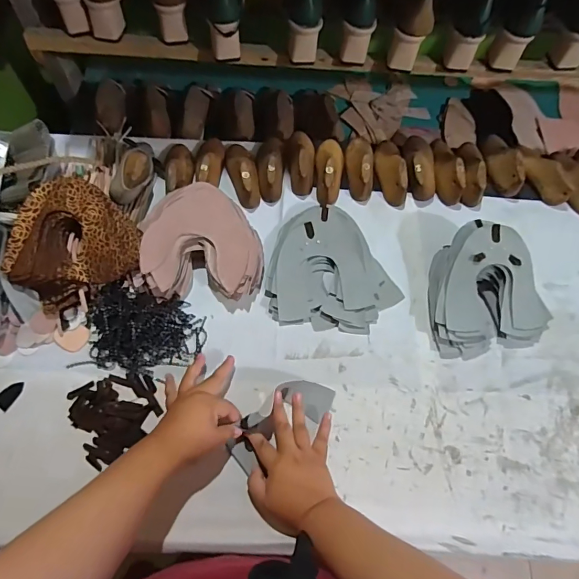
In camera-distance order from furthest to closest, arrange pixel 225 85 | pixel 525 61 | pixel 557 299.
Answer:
pixel 225 85 → pixel 525 61 → pixel 557 299

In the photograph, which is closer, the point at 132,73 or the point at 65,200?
the point at 65,200

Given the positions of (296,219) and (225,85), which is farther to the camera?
(225,85)

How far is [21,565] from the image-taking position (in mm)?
325

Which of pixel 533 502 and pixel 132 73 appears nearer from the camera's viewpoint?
pixel 533 502

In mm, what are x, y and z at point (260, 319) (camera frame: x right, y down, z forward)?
(-48, 48, 659)

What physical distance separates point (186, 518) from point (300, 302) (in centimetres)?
34.6

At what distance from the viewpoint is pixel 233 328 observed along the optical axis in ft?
2.144

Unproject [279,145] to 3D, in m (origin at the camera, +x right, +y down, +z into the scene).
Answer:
(-0.020, -0.272, 0.786)

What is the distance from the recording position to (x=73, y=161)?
0.737 m

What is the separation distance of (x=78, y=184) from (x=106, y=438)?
0.390m

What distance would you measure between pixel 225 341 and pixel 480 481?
16.40 inches

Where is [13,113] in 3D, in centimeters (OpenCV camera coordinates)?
(-71.1, -45.1, 103.5)

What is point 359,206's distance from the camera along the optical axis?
2.495 feet

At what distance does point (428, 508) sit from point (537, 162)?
0.618 m

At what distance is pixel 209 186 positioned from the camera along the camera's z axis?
693 millimetres

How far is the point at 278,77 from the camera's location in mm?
1102

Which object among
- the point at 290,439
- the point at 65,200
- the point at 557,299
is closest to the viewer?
the point at 290,439

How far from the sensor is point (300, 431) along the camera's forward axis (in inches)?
22.07

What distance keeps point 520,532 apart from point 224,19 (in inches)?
34.54

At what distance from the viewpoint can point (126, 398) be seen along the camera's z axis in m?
0.589

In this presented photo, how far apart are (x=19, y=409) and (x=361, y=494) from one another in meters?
0.498

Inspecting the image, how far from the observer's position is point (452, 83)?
1.114 m
